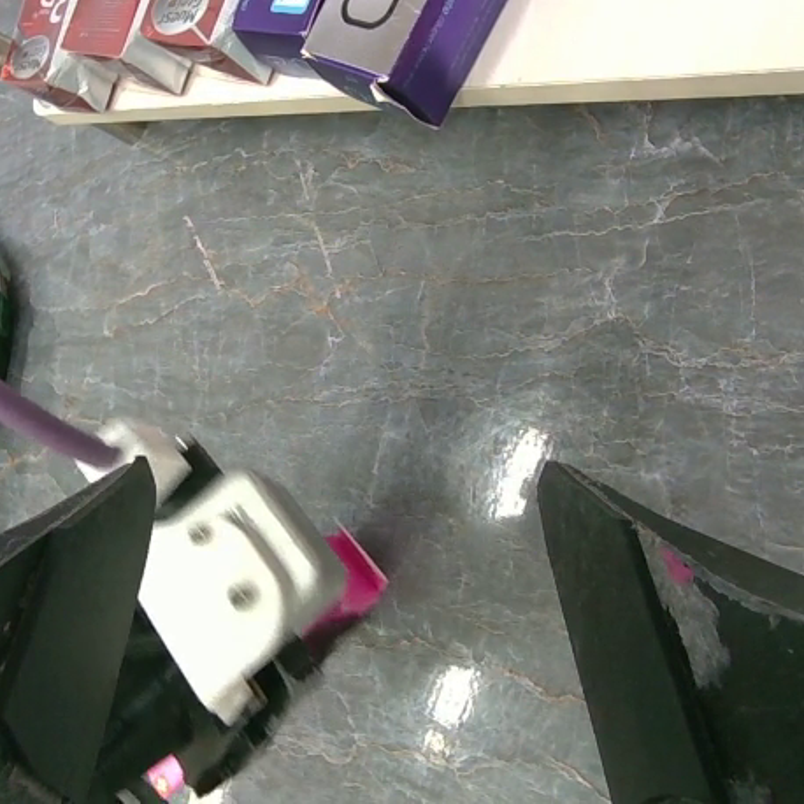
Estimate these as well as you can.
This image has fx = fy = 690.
Prompt: How far is the carton at pixel (402,27) displaced sideways from the gripper fingers?
Response: right by 0.8 in

Prompt: What's the distance from my viewpoint to the carton at pixel (402,27)?
[A] 9.4 in
[B] 16.7 in
Response: [A] 9.4 in

